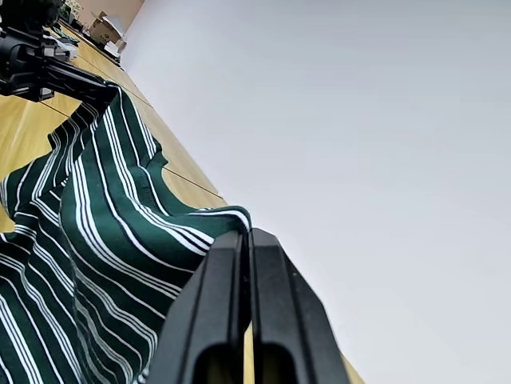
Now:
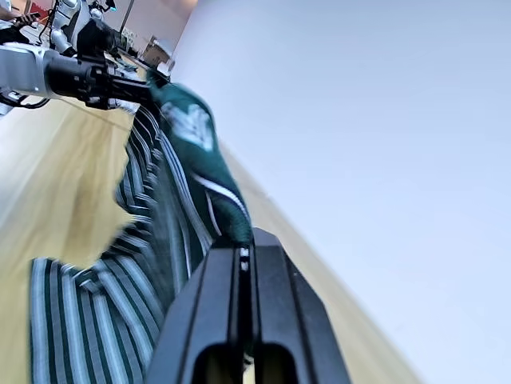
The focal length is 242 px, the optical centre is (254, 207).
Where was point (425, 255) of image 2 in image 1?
[355, 273]
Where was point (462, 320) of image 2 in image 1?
[384, 339]
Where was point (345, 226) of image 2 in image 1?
[284, 238]
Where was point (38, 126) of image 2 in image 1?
out of view
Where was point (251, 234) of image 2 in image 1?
on the gripper
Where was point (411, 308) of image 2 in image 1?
[339, 325]
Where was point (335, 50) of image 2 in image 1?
[288, 62]
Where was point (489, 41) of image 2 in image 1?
[426, 75]
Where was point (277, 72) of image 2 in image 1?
[230, 73]
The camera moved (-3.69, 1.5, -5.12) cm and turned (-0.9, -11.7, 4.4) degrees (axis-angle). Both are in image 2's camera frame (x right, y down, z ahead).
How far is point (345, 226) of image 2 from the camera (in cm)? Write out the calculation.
Match in image 1: (284, 238)
Lens distortion: small
Corrected for the turn = (284, 238) rotated by (0.9, 11.7, -4.4) degrees = (338, 231)
Parallax in x = 338 - 345 = -7 px, too small to triangulate
Depth ~ 80.9 cm
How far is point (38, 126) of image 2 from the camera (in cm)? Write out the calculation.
Match in image 1: out of view, so can't triangulate
Depth ~ 55.6 cm
